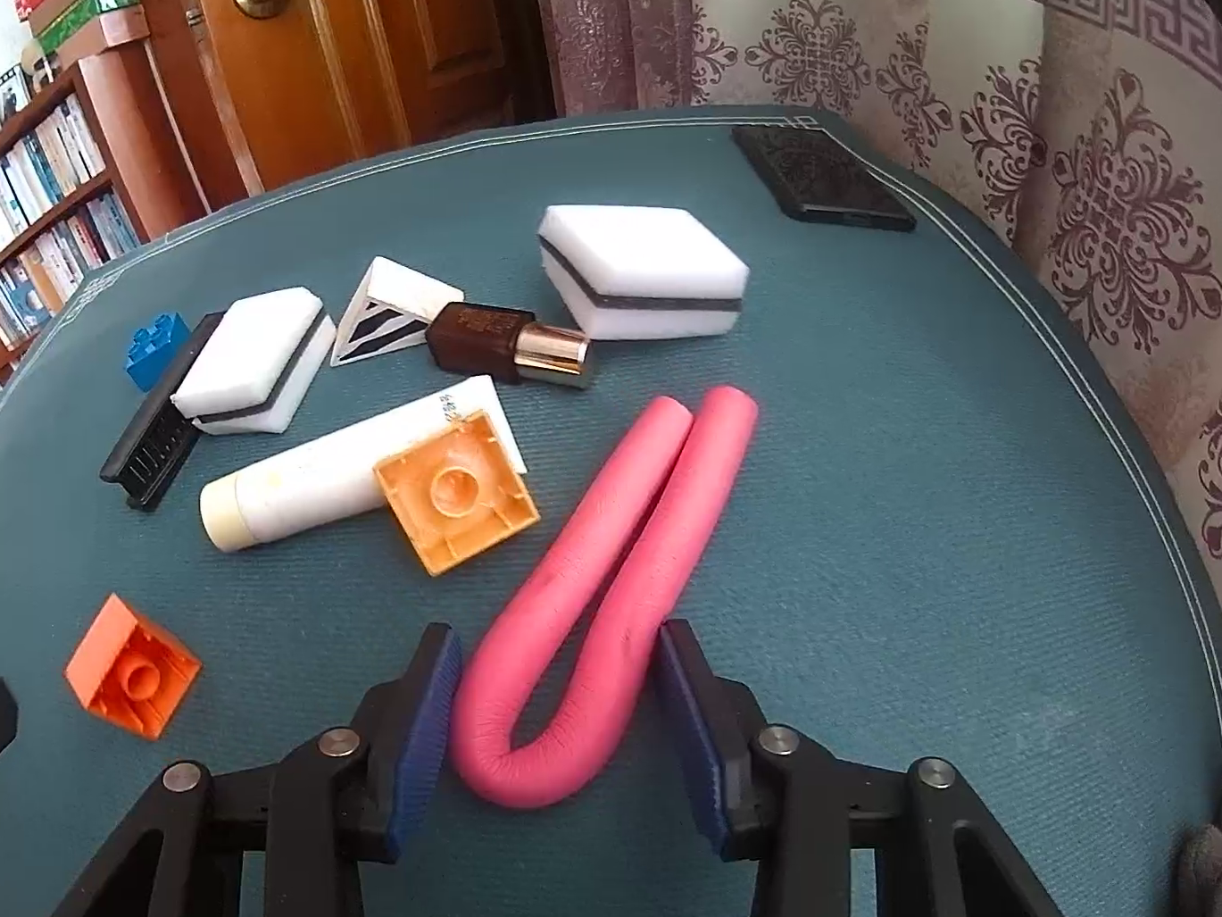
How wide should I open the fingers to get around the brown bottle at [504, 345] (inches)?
1.0 in.
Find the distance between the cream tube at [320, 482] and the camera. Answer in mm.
149 mm.
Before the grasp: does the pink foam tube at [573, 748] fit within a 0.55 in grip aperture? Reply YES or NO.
NO.
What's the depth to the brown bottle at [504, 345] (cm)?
17.1 cm.
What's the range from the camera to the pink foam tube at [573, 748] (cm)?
10.3 cm.
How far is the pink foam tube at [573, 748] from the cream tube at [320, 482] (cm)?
10.2 cm.
